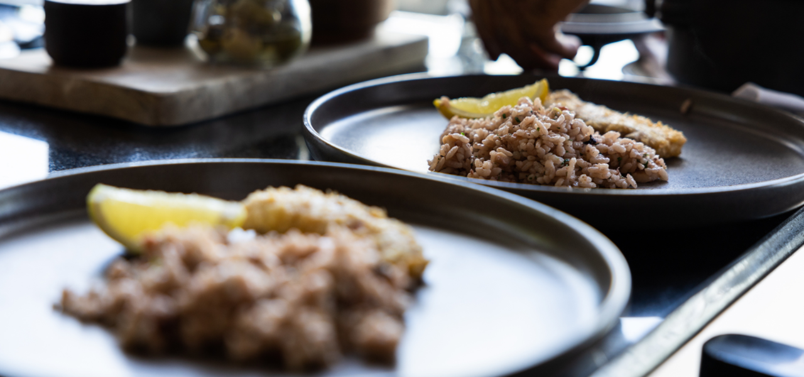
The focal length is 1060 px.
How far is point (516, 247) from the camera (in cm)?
47.6
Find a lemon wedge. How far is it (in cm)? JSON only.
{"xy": [156, 212], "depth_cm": 46.5}
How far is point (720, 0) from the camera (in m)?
0.855
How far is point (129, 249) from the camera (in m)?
0.467
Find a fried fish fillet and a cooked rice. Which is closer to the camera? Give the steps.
Fried fish fillet: at (622, 123), depth ≈ 69.9 cm
Cooked rice: at (266, 285), depth ≈ 39.8 cm
Compare the depths: 39.8 < 69.9
Closer: cooked rice
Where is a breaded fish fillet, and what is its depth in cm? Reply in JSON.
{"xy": [333, 213], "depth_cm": 46.9}
